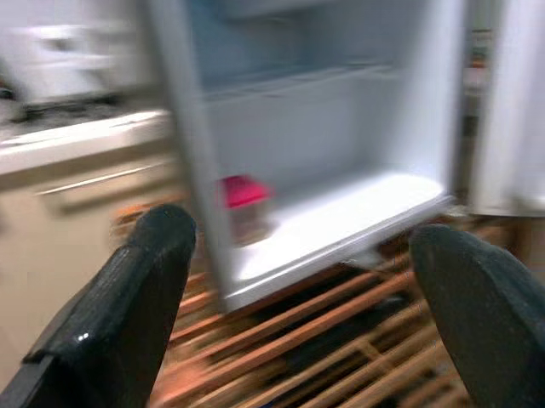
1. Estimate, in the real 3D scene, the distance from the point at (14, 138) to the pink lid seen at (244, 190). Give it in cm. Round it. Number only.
51
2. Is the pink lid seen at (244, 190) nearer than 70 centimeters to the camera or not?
Yep
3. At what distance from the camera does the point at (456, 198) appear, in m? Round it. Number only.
0.53
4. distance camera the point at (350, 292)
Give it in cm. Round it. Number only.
44
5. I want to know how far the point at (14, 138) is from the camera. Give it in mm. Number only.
658
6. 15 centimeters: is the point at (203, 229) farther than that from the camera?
Yep
